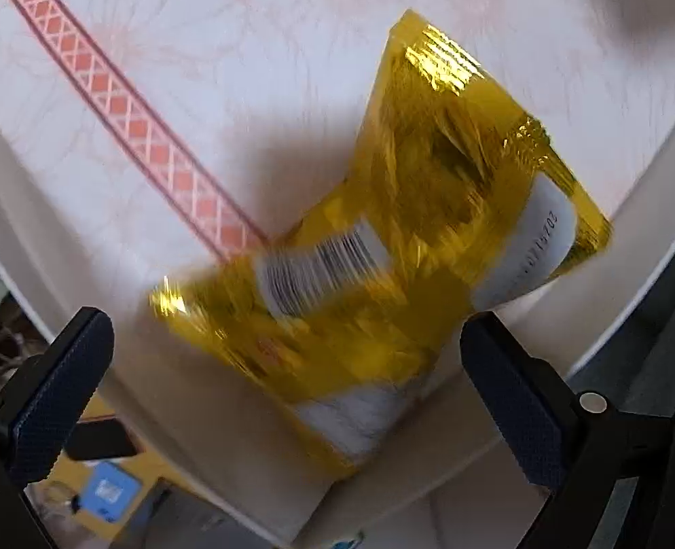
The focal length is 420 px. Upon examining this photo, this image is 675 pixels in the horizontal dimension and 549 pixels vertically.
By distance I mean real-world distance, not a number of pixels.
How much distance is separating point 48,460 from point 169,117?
113 mm

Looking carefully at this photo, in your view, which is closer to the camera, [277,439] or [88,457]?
[277,439]

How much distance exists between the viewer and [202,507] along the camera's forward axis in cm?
55.2

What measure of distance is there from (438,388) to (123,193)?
134 millimetres

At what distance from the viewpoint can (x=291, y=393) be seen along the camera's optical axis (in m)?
0.123

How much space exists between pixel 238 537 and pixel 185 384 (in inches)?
23.07

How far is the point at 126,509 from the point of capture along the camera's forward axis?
566 mm

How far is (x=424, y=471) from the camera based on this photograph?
0.119 meters

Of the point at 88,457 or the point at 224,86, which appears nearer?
the point at 224,86

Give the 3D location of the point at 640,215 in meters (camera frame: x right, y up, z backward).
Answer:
(0.114, 0.015, -0.125)

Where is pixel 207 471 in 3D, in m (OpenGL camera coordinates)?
(-0.039, -0.065, -0.119)

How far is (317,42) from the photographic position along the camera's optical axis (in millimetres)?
122

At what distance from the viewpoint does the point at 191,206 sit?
13.4cm

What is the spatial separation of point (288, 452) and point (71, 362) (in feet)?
0.282

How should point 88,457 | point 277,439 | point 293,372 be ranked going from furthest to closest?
point 88,457
point 277,439
point 293,372

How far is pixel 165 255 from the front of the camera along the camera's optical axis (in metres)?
0.138

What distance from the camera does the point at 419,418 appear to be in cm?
14.5

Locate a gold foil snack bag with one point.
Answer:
(396, 241)
